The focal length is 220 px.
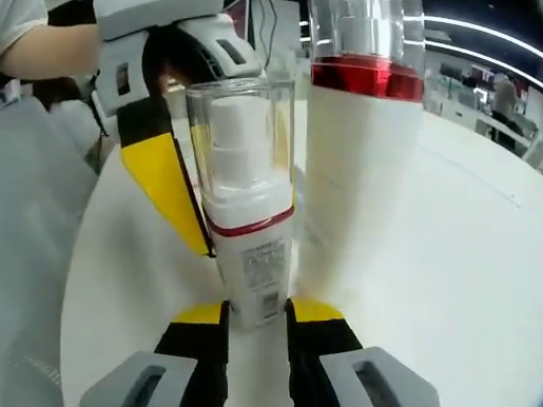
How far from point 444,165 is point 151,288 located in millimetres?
447

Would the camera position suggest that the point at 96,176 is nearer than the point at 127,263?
No

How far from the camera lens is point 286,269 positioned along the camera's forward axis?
0.093 metres

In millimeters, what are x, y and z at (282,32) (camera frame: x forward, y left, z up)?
(3596, -278, 3507)

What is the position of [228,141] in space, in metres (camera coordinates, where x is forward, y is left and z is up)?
(0.062, 0.012, 0.018)

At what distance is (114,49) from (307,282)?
170 mm

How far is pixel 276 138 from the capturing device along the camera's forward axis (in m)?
0.066

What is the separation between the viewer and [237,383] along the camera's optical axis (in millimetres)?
88

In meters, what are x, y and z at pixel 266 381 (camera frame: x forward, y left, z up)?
(0.089, 0.001, -0.093)

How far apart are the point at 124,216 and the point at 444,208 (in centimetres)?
36.6

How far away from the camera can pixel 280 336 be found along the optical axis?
112 millimetres

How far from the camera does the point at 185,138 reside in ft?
1.378

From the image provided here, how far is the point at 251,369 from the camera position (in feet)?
0.312

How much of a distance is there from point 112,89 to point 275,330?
15.3 centimetres

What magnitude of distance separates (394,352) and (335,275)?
0.067m

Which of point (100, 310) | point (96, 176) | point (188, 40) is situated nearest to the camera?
point (188, 40)

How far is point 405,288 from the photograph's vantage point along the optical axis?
132 millimetres

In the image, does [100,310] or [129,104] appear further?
[100,310]

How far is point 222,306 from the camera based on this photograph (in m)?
0.096

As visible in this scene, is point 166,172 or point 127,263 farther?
point 127,263

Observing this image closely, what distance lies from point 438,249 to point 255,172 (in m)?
0.188

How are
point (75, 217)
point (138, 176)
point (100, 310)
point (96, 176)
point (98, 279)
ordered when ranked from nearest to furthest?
point (138, 176), point (100, 310), point (98, 279), point (75, 217), point (96, 176)

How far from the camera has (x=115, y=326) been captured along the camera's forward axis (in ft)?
0.349
